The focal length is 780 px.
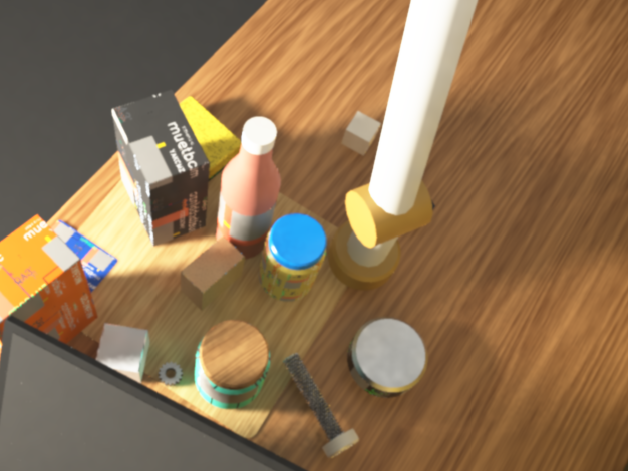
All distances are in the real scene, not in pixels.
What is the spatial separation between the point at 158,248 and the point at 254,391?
8.47 inches

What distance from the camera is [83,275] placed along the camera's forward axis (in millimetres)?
728

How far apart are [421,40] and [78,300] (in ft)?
1.372

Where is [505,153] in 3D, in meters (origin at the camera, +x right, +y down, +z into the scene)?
(0.250, -0.107, 1.022)

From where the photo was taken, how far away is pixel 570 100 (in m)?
1.076

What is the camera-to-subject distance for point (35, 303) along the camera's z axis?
68.9 centimetres

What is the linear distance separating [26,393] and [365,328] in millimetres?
360

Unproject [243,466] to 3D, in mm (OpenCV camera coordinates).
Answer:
(-57, 186, 625)

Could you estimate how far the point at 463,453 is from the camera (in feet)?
2.784

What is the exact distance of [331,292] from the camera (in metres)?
0.901

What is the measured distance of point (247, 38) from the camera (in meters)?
1.036

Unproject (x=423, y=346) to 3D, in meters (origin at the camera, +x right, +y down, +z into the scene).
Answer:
(0.120, 0.122, 0.855)

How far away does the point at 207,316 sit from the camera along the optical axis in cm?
86.5

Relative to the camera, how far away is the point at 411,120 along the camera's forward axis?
2.154ft

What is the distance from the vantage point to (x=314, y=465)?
818 millimetres

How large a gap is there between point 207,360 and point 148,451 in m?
0.119
